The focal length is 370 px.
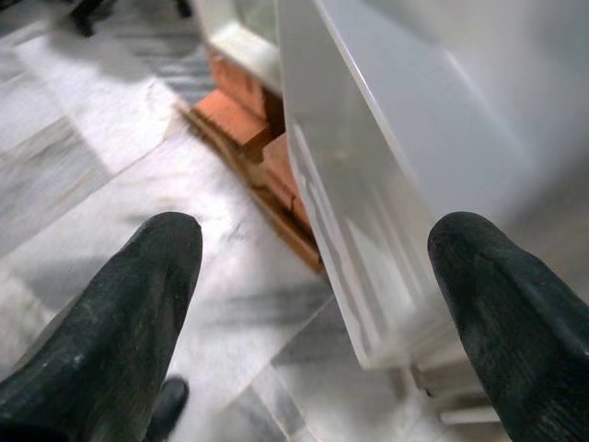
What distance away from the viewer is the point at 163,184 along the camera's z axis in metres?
0.954

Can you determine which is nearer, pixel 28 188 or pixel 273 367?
pixel 273 367

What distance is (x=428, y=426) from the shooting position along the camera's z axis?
0.673 metres

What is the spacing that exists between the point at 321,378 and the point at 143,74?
3.324ft

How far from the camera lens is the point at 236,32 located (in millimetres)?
838

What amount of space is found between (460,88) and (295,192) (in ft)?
1.717

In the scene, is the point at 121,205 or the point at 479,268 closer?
the point at 479,268

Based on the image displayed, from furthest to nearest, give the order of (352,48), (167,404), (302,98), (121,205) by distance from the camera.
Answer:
(121,205) → (167,404) → (302,98) → (352,48)

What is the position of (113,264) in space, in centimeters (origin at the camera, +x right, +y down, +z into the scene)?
(-3.5, 0.9, 7.2)

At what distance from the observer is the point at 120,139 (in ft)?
3.392

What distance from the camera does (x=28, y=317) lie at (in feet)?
2.704

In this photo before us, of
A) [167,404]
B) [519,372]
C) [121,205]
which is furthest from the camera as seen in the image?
[121,205]

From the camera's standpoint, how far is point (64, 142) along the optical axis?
41.10 inches

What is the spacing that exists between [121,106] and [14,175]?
341 mm

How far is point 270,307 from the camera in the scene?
79.7 cm

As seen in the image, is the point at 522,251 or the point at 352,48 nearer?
the point at 522,251

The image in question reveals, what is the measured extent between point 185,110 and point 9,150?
0.506 meters

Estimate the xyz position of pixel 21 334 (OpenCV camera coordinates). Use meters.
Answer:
(-0.592, 0.253, 0.808)

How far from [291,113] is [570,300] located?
0.469 m

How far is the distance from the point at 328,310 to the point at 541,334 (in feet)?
2.449

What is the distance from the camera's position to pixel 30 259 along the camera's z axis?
2.904 ft

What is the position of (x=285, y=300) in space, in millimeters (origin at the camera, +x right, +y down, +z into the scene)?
(-17, 178, 802)

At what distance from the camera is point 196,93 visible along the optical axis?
1.089 metres
